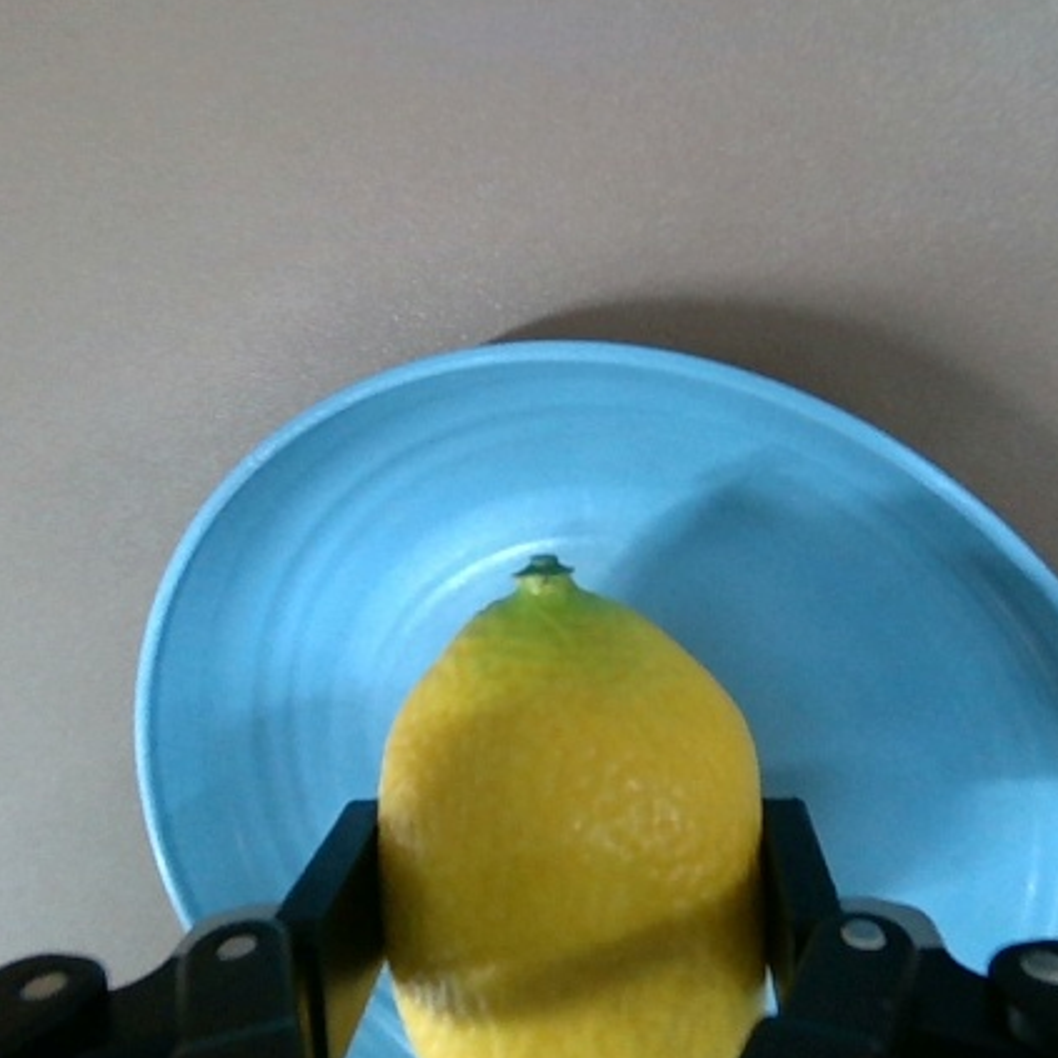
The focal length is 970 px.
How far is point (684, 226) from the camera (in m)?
0.165
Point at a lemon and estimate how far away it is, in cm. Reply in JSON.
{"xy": [571, 841], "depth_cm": 11.8}
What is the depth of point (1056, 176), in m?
0.147
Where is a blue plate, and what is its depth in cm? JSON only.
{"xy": [934, 634], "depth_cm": 16.1}
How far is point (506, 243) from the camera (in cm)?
17.4
